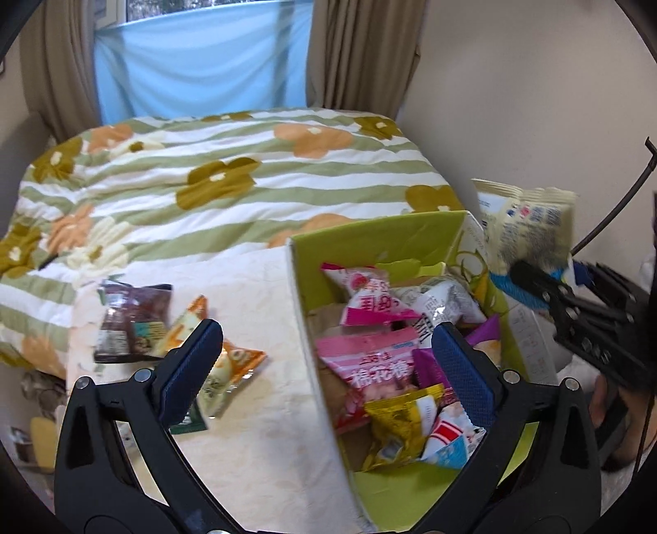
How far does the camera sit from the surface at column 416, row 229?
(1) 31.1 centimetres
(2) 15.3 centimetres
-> (1) 31.1 centimetres
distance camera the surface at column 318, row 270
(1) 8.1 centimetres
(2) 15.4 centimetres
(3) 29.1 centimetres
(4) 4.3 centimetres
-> (3) 29.1 centimetres
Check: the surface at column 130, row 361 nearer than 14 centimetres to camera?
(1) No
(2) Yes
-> (1) No
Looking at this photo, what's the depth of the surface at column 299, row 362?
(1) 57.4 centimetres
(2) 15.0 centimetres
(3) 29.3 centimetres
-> (3) 29.3 centimetres
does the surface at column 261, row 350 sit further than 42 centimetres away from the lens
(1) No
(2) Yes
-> (1) No
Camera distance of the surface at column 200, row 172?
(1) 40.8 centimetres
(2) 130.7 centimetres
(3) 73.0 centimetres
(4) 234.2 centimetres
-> (3) 73.0 centimetres
